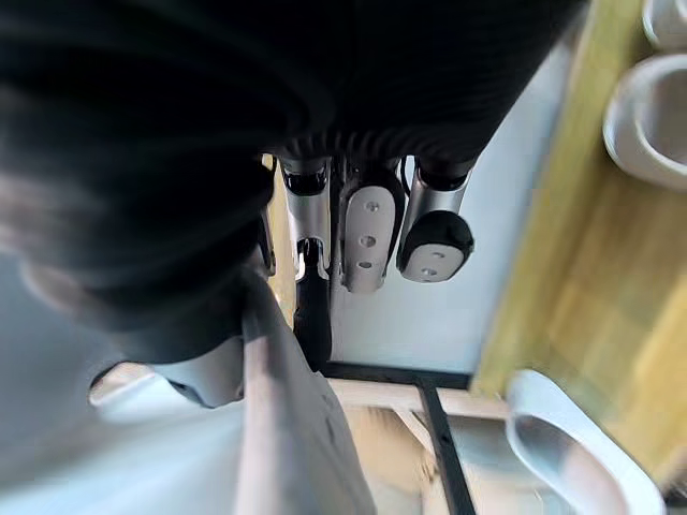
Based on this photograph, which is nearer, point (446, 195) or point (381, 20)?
point (381, 20)

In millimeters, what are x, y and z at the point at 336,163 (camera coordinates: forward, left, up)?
(105, -1, 35)

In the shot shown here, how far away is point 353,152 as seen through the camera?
75 millimetres

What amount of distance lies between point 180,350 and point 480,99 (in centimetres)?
7.6

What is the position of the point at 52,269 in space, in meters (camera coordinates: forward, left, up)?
(0.049, 0.043, 0.000)

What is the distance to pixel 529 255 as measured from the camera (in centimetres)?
46.9

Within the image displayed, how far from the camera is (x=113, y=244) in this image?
0.047m

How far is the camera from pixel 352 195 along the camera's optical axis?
9.7cm

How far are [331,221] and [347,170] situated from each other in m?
0.038

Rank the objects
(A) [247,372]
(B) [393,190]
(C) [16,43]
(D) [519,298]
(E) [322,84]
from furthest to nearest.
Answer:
(D) [519,298] > (B) [393,190] > (A) [247,372] > (E) [322,84] > (C) [16,43]

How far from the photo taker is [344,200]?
0.326 ft

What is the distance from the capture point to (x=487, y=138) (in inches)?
2.81

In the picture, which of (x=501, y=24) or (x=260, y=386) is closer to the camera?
(x=501, y=24)

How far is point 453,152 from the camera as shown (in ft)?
0.246

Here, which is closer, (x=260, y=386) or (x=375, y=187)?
(x=260, y=386)

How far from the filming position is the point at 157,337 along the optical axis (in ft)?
0.207

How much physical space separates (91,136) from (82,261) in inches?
0.75

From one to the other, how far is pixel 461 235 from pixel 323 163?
4.9 cm

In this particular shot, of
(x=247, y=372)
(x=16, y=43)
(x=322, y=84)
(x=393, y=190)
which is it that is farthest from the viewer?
(x=393, y=190)

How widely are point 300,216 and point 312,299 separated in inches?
1.20

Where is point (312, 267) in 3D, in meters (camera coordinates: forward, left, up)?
(0.125, 0.008, 0.001)

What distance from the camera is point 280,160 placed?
91 millimetres

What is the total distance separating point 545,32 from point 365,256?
7.6 centimetres
